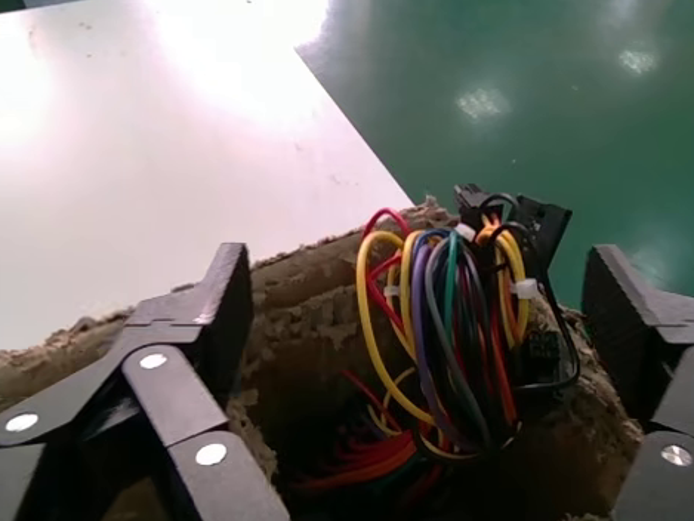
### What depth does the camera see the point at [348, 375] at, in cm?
21.4

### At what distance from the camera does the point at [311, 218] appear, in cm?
59.2

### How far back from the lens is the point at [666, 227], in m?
1.490

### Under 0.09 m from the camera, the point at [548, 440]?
no

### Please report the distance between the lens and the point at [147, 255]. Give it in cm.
56.0

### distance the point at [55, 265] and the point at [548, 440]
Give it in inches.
18.7

